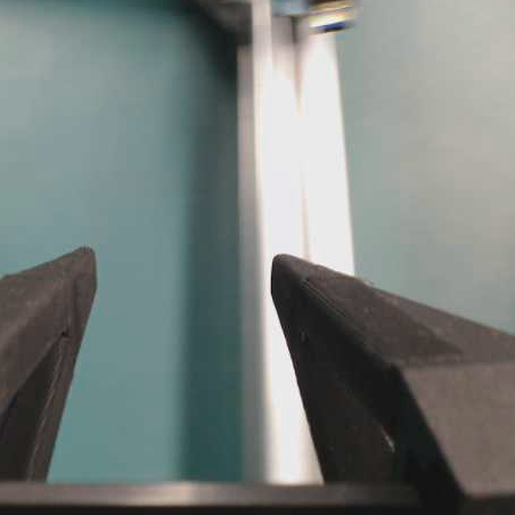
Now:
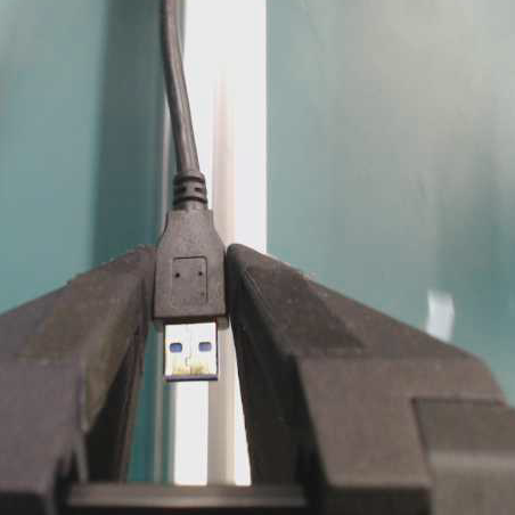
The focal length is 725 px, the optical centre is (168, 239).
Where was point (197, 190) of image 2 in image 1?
moved
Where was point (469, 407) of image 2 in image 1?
on the gripper
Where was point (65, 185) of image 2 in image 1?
[154, 297]
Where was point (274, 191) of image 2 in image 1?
hidden
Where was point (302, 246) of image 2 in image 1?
hidden
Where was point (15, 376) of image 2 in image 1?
on the gripper
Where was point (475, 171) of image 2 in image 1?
out of view
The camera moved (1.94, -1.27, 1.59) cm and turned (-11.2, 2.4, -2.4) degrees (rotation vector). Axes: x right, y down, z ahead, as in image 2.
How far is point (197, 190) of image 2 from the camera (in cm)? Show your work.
Same point in image 1: it moved, so can't triangulate
Estimated depth: about 14.9 cm
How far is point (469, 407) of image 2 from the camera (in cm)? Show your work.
Same point in image 1: it moves with the camera, so can't triangulate
Estimated depth: about 8.7 cm
